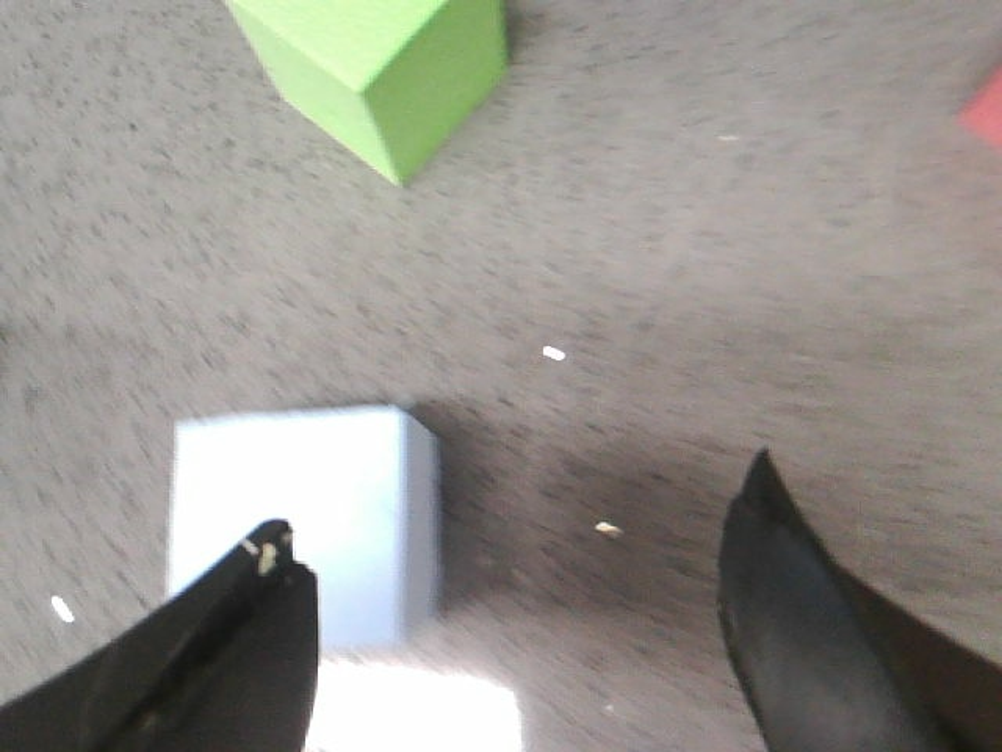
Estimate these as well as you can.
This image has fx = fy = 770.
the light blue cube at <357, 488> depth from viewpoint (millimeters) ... 196
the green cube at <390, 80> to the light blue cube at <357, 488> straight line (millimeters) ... 120
